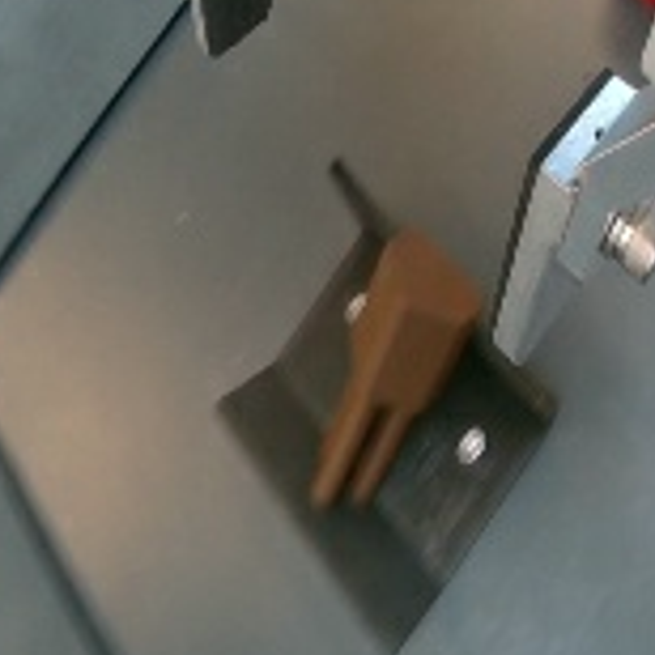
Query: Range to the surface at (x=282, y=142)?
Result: About 37.7 cm.
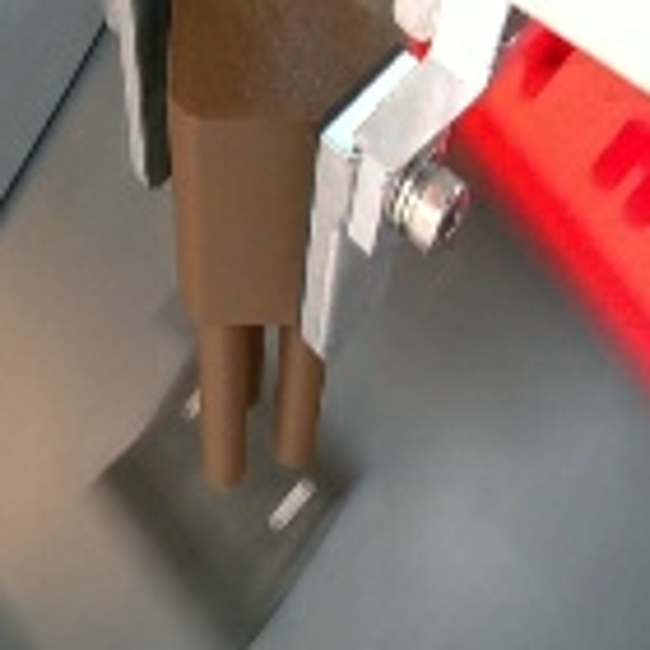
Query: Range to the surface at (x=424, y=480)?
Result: About 42.7 cm.
